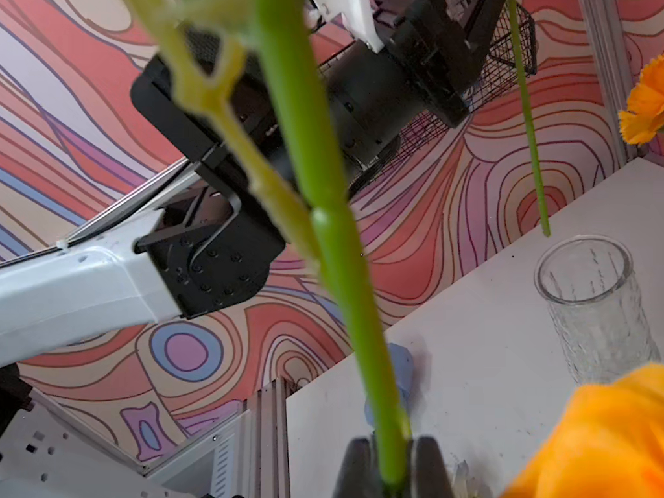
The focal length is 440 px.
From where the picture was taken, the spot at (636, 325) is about 34 cm away.
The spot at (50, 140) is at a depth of 60 cm.
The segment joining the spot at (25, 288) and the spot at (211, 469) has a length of 55 cm.
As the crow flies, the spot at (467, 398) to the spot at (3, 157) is 64 cm.
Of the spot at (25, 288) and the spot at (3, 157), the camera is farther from the spot at (3, 157).
